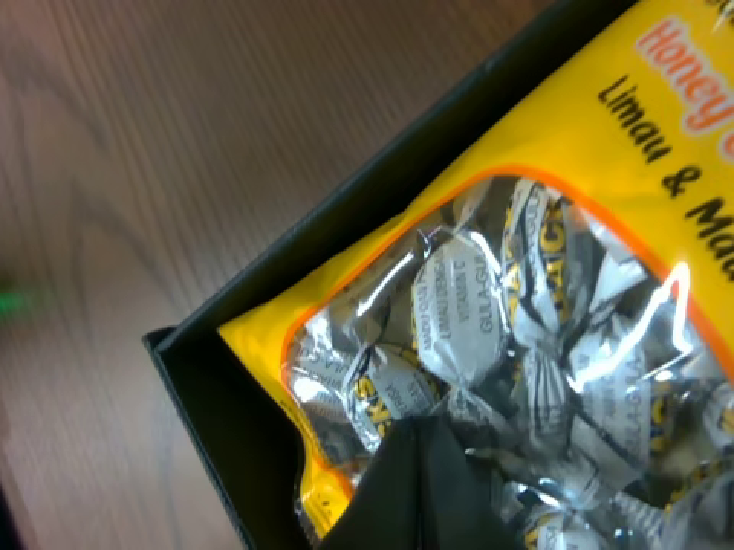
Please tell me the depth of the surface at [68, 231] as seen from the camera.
276 mm
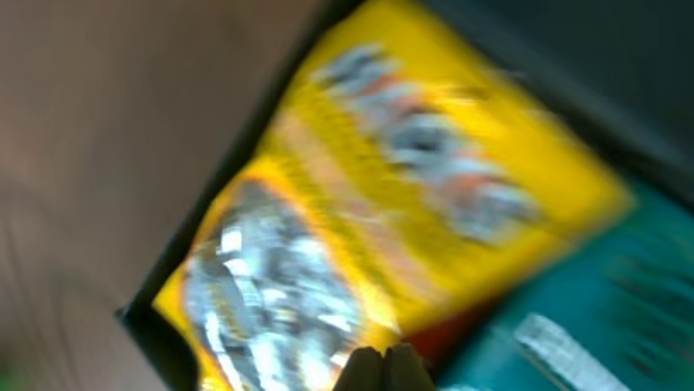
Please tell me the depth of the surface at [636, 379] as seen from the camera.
174 mm
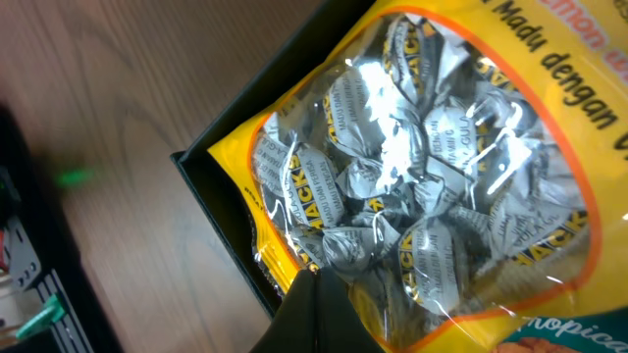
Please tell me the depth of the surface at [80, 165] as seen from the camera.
305 mm
